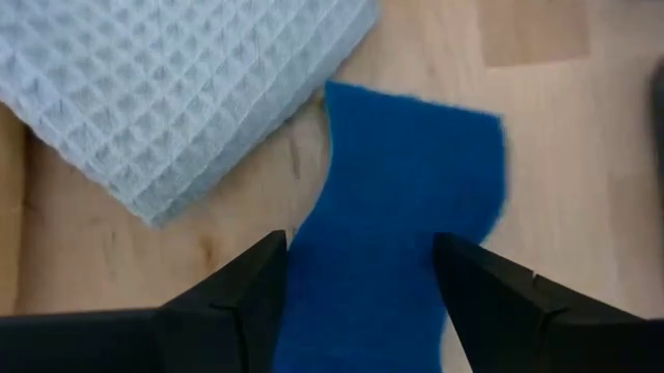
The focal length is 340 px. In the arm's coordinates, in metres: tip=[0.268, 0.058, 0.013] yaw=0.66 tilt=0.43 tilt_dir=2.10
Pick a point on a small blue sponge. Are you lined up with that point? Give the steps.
Small blue sponge: at (405, 177)
Going straight down, the gripper lands at: (363, 243)
Offset right in the image ≈ 0.014 m
Offset up in the image ≈ 0.023 m
Image right, in the arm's axes = (cos(yaw), sin(yaw)) = (cos(0.66), sin(0.66)) = (0.790, 0.613)
Image up, in the arm's axes = (-sin(yaw), cos(yaw)) = (-0.613, 0.790)
Move = offset right * image right + offset up * image up = 0.014 * (0.790, 0.613) + 0.023 * (-0.613, 0.790) = (-0.003, 0.027) m
Target = tip + move = (0.268, 0.058) + (-0.003, 0.027) = (0.265, 0.085) m
Length of the move = sqrt((-0.003)^2 + 0.027^2) = 0.027 m
Lined up (within 0.02 m)? 0.027 >= 0.02, so no
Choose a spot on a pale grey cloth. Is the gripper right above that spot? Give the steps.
Pale grey cloth: at (176, 93)
Going straight down, the gripper lands at: (363, 243)
Offset right in the image ≈ -0.054 m
Offset up in the image ≈ 0.042 m
Image right, in the arm's axes = (cos(yaw), sin(yaw)) = (cos(0.66), sin(0.66)) = (0.790, 0.613)
Image up, in the arm's axes = (-sin(yaw), cos(yaw)) = (-0.613, 0.790)
Move = offset right * image right + offset up * image up = -0.054 * (0.790, 0.613) + 0.042 * (-0.613, 0.790) = (-0.068, 0.000) m
Target = tip + move = (0.268, 0.058) + (-0.068, 0.000) = (0.200, 0.058) m
Length of the move = sqrt((-0.068)^2 + 0.000^2) = 0.068 m
Lined up (within 0.02 m)? 0.068 >= 0.02, so no
